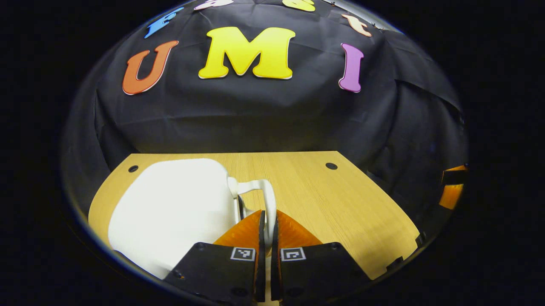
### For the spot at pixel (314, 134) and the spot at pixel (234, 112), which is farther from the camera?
spot at pixel (314, 134)

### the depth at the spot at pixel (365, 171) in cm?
69.8

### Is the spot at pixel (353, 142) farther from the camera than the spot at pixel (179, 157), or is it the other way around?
spot at pixel (353, 142)

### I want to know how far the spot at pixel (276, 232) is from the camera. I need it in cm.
8.7

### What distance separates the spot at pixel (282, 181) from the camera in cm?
39.2

